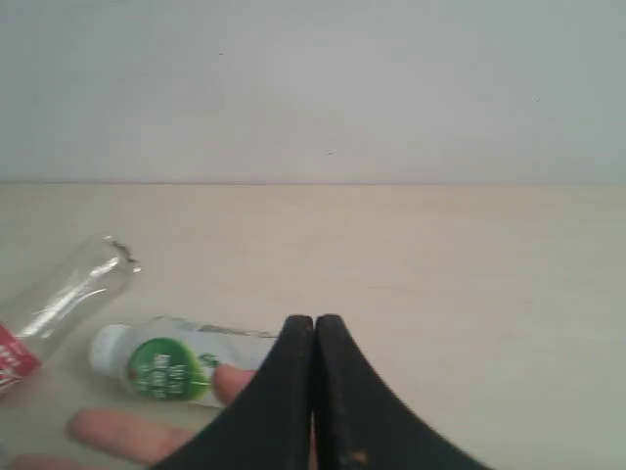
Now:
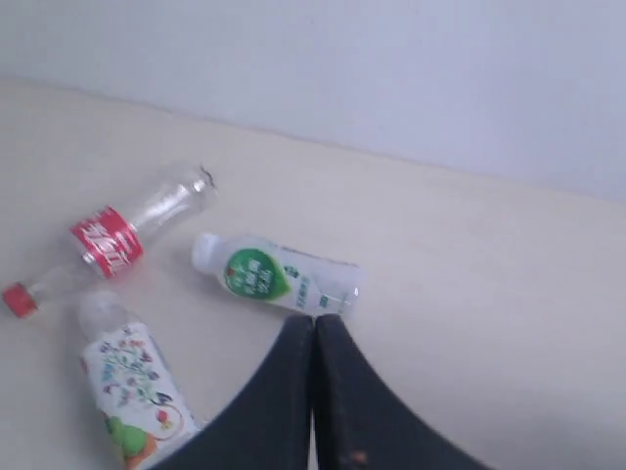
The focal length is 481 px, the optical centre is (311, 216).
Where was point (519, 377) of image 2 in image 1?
[533, 454]
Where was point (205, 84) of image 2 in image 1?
[114, 143]
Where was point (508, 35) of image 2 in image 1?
[433, 18]
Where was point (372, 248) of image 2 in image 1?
[326, 303]
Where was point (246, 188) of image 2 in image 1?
[174, 254]
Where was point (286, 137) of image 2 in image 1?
[220, 185]
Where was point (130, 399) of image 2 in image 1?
out of view
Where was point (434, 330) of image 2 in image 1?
[413, 403]
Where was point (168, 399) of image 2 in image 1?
out of view
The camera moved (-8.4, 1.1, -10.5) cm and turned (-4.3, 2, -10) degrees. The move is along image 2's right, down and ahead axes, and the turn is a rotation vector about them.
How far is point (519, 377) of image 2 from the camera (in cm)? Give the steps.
Match in image 1: (533, 454)
Lens distortion: small
Without the rotation = (533, 454) rotated by (4.3, -2, 10) degrees = (466, 439)
Parallax in y = 439 - 377 = 62 px
Pixels from centre = 439 - 216 = 223 px
Depth = (focal length * move down - pixels from centre * move ahead) / parallax = (481 * 1.1 - 223 * (-10.5)) / 62 = (529.1 - (-2341.5)) / 62 = 2870.6 / 62 = 46.3 cm
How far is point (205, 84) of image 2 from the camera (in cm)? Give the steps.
Match in image 1: (114, 143)
Lens distortion: small
Without the rotation = (114, 143) rotated by (4.3, -2, 10) degrees = (110, 68)
Parallax in x = 110 - 205 = -95 px
Pixels from centre = 110 - 311 = -201 px
Depth = (focal length * move right - pixels from centre * move ahead) / parallax = (481 * (-8.4) - (-201) * (-10.5)) / (-95) = (-4040.4 - 2110.5) / (-95) = -6150.9 / (-95) = 64.7 cm
